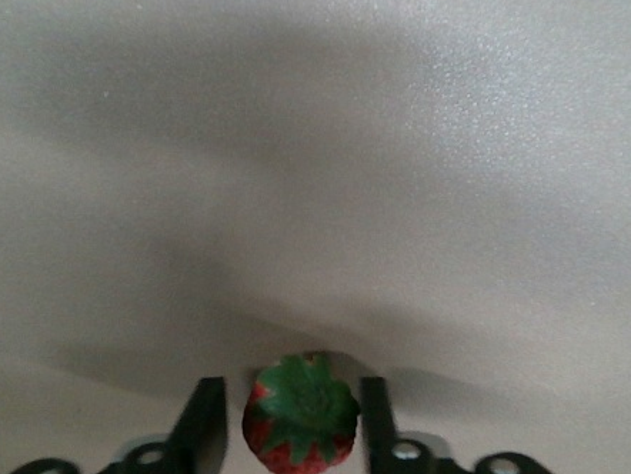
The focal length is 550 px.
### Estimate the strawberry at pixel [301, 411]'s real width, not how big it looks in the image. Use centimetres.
3.1 centimetres.

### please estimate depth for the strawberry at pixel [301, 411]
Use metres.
0.149 metres.

